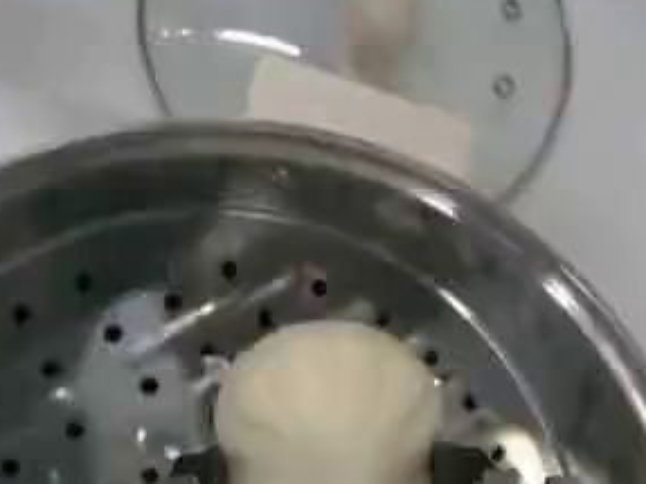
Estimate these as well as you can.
- How far is the spot at [424, 266] from where the picture was taken (cm)?
- 27.5cm
- Between the spot at [151, 372] and the spot at [133, 75], how far is it (cm)?
- 24.7cm
- Tell me how far it is between the spot at [41, 248] and the spot at [545, 1]. Use cm.
- 39.8cm
- I'm wondering how far the spot at [424, 266] is from the spot at [79, 221]. Use cm.
- 12.4cm
- What's the range from the camera to the spot at [545, 1] (cm)?
- 51.7cm
- How far is the spot at [579, 451] from where the picture was taken (cm)?
- 25.4cm
